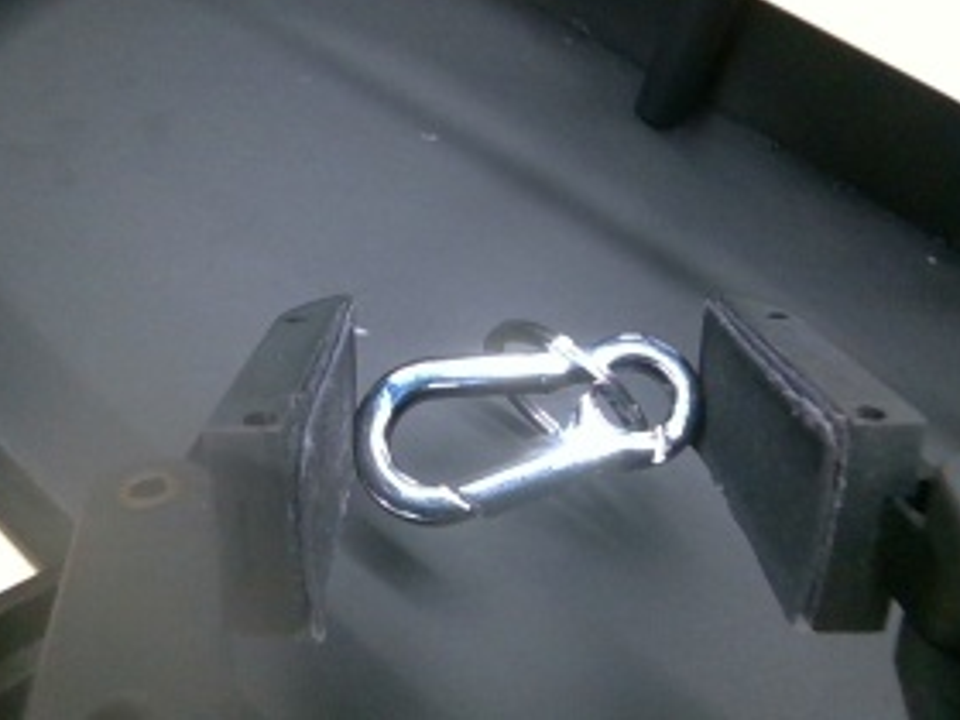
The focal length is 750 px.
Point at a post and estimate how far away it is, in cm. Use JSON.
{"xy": [708, 8], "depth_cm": 14.4}
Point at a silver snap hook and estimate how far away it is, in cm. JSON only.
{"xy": [516, 426], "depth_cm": 11.9}
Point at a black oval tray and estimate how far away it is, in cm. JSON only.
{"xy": [80, 156], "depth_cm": 15.8}
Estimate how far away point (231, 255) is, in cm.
14.9
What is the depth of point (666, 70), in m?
0.158
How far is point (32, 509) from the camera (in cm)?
11.5
